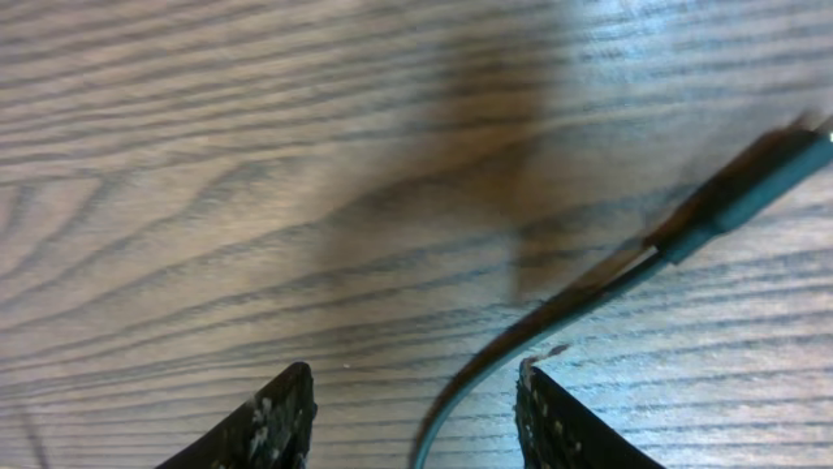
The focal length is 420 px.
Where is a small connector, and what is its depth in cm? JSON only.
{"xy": [790, 151], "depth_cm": 8.7}
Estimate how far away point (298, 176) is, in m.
0.11
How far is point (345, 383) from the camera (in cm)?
13.3
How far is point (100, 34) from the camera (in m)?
0.11
